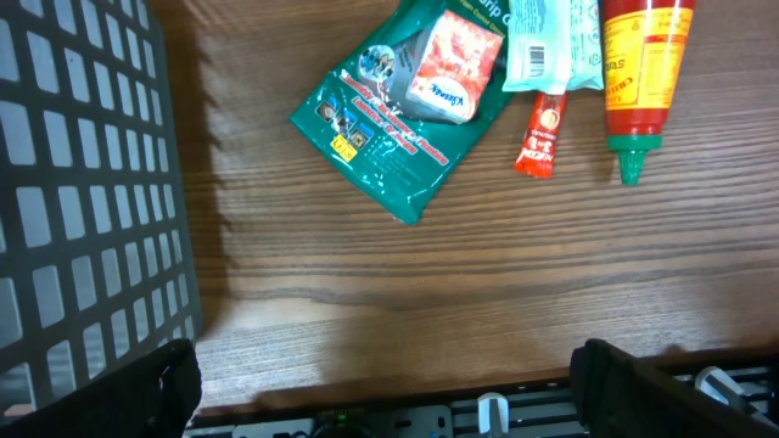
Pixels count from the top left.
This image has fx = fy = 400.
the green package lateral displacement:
Right by 0.007 meters.
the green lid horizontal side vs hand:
Right.
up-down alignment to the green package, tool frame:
Up by 0.009 meters.
